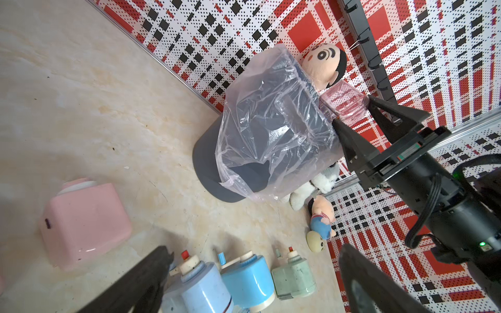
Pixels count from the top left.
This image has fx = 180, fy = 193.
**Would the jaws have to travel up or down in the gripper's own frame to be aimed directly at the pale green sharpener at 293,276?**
It's down.

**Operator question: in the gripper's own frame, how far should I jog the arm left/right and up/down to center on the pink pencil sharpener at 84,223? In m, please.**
Shift 0.164m left and 0.045m down.

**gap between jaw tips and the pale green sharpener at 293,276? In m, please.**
Estimated at 0.379m.

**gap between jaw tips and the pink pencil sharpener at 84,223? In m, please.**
Estimated at 0.181m.

